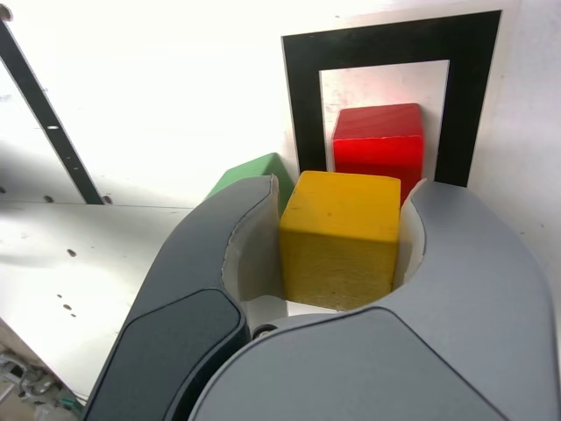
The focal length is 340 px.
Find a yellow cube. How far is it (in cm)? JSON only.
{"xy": [339, 221], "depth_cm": 11.4}
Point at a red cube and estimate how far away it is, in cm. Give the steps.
Position in the image: (379, 140)
Edges: (334, 158), (422, 152)
Size in pixels = √((422 − 334)² + (158 − 152)²) = 88 px
Actual size ≈ 3.8 cm
Depth = focal length × actual size ÷ size in pixels = 340 × 3.8 ÷ 88 = 14.7 cm
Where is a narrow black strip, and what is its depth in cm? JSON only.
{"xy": [14, 60], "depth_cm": 22.1}
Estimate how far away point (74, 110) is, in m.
0.233
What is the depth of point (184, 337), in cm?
6.7
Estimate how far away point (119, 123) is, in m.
0.230
